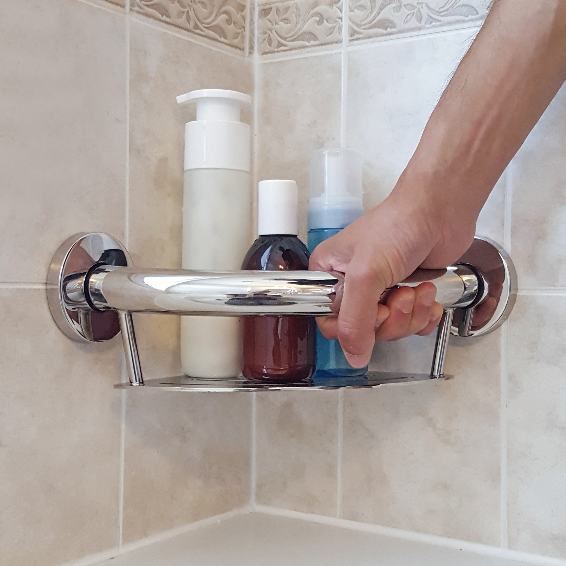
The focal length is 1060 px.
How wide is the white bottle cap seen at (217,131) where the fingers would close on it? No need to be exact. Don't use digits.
two inches
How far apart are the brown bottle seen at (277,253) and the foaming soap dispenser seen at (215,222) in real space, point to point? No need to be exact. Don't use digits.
two inches
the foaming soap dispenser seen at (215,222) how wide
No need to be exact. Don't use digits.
two inches
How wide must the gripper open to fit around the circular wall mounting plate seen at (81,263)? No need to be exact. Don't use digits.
three inches
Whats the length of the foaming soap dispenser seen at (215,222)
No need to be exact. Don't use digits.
eight inches
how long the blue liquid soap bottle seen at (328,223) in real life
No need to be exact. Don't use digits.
seven inches
